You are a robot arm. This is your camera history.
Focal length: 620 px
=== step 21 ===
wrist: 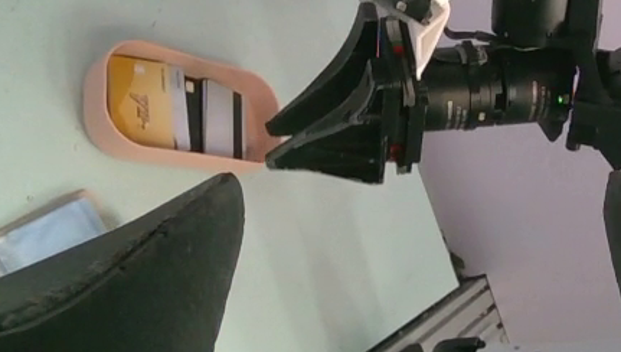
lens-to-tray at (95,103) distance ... 546 mm
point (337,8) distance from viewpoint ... 873 mm
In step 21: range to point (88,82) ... 557 mm
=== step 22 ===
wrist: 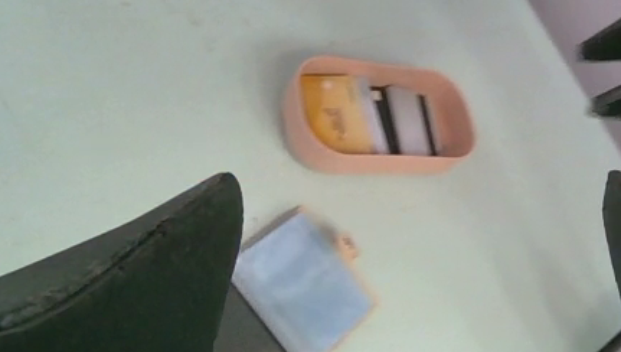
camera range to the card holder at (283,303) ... 483 mm
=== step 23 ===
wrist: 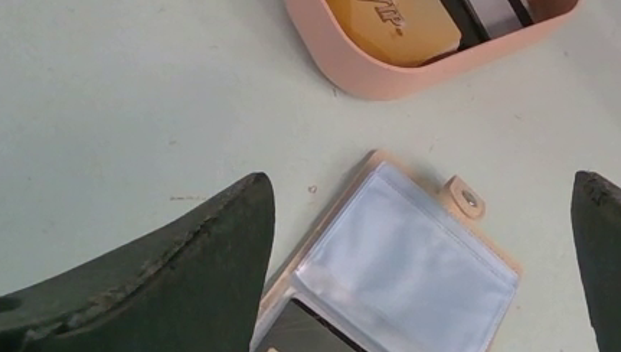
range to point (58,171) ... 279 mm
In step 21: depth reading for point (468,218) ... 942 mm
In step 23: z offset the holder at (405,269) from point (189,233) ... 187 mm
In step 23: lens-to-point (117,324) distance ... 83 mm
